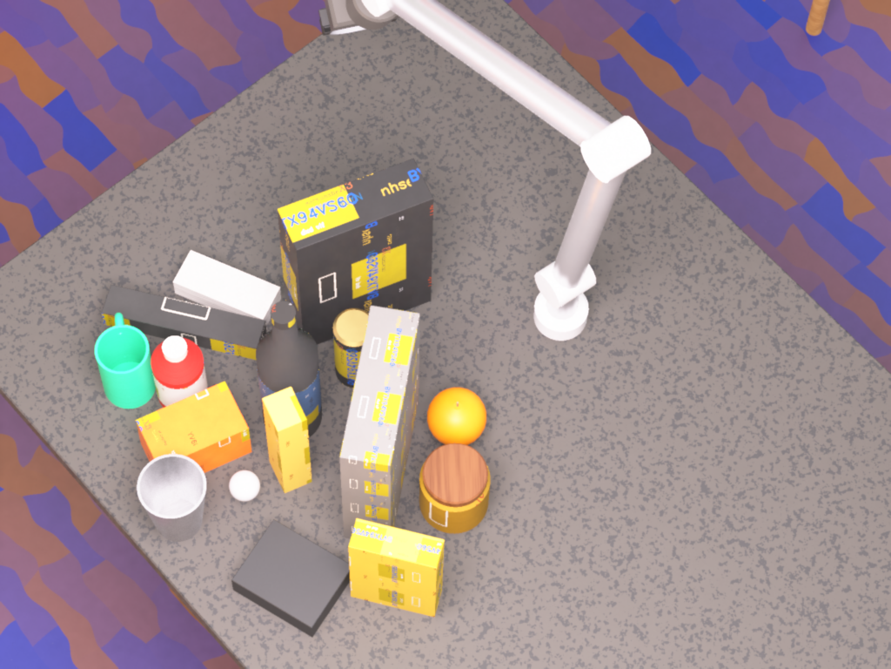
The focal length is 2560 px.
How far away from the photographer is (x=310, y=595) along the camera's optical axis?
3.141 metres

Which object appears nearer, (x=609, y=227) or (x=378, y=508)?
(x=378, y=508)

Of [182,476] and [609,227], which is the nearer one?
[182,476]

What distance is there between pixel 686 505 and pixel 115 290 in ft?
2.578

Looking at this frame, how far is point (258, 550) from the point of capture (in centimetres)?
316.6

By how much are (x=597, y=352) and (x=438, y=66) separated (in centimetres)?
47.7

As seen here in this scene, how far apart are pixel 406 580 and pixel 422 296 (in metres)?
0.431

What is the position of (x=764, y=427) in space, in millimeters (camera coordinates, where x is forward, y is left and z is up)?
(3289, -409, -119)

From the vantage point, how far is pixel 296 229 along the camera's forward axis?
308.2cm

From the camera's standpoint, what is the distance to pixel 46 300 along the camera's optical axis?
3349mm

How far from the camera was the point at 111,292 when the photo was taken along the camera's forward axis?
10.875 ft

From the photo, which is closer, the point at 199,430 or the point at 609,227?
the point at 199,430

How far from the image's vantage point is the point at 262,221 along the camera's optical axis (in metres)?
3.404

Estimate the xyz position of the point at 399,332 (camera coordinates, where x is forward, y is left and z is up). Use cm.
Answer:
(304.7, 5.4, 0.3)

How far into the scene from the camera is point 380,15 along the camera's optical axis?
10.228ft

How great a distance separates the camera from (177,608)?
3.984 metres

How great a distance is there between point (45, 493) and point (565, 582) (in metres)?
1.171
